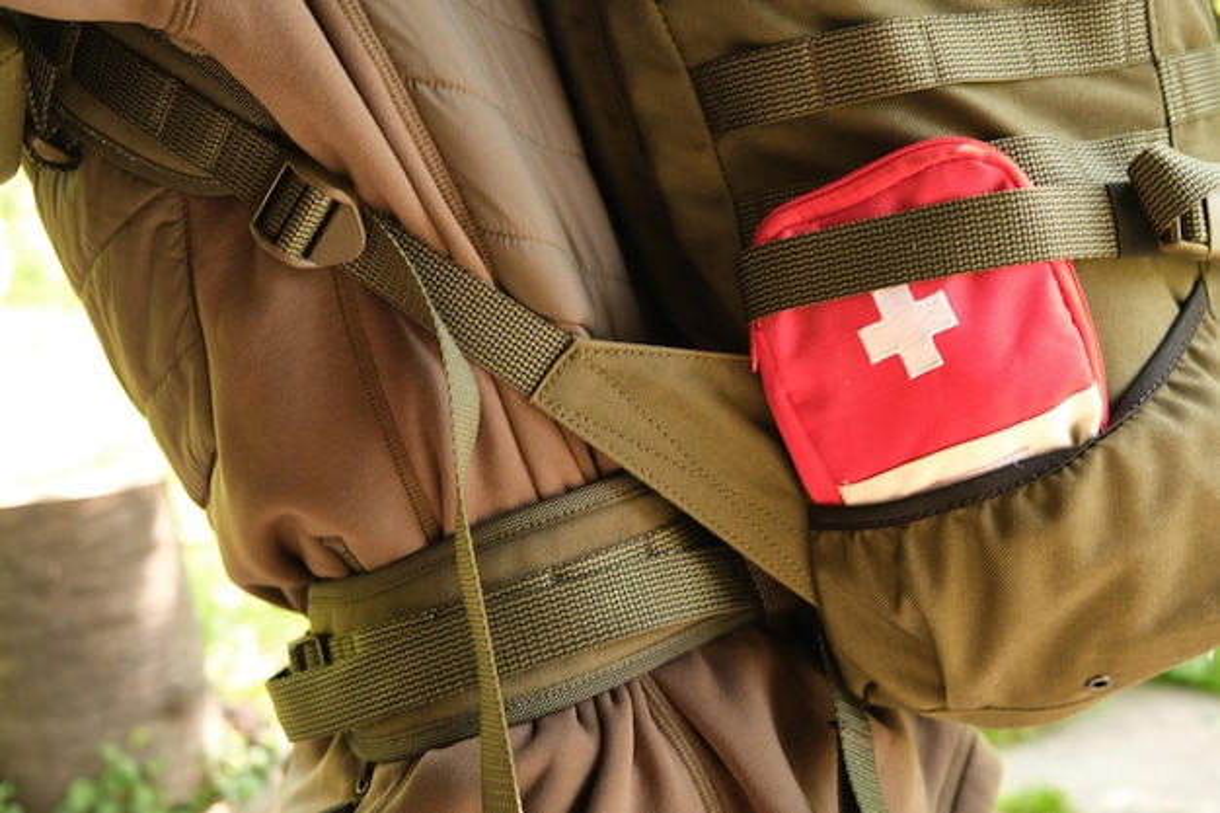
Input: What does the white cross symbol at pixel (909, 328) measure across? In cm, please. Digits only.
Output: 3.2
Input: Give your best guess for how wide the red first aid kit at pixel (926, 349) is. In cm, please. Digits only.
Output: 12.6
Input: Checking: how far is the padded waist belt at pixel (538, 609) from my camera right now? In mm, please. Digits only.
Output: 708
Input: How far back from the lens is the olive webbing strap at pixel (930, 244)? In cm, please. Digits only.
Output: 69.6
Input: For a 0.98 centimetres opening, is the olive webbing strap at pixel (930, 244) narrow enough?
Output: No
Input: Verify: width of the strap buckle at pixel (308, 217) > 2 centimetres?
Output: Yes
